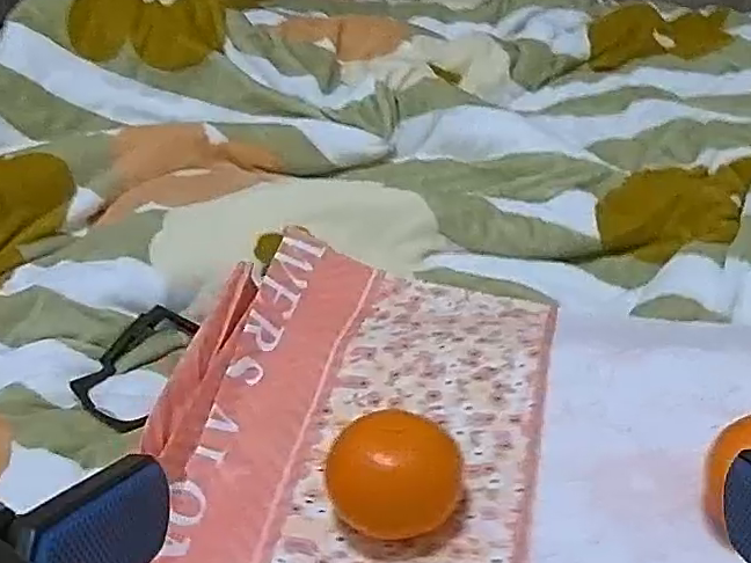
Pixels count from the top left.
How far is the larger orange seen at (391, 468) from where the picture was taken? 35 centimetres.
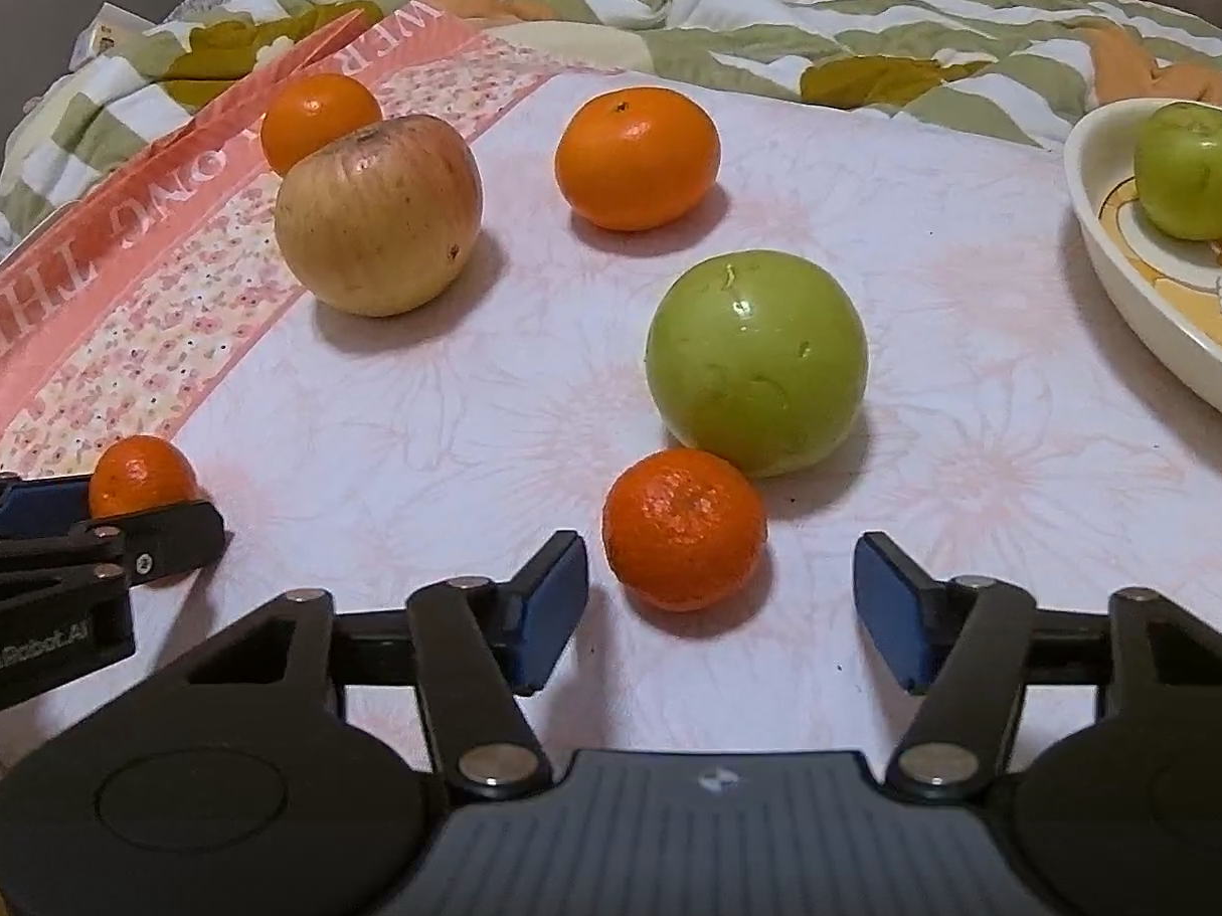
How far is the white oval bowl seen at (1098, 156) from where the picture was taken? 26 centimetres.
